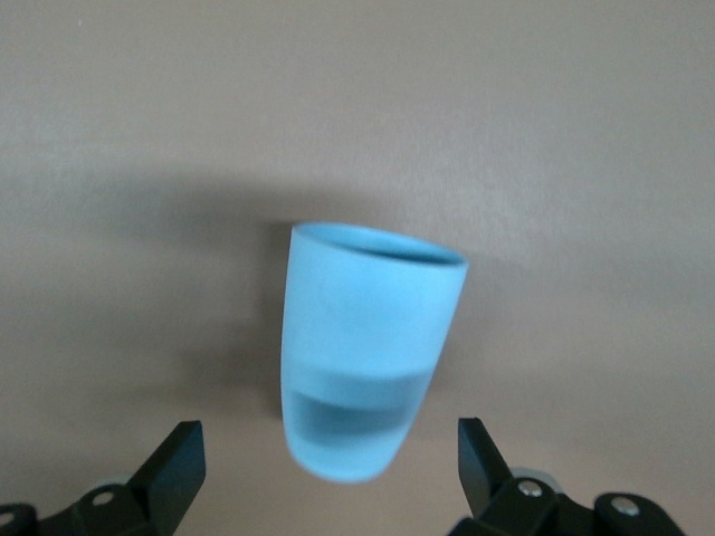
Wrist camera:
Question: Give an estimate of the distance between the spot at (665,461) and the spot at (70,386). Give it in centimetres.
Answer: approx. 34 cm

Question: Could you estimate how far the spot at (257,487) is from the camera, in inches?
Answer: approx. 10 in

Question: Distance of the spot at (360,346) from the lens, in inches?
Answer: approx. 6 in

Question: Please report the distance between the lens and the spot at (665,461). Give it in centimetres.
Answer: approx. 25 cm

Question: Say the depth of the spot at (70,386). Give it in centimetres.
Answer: approx. 24 cm

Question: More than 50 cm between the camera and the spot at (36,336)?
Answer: no

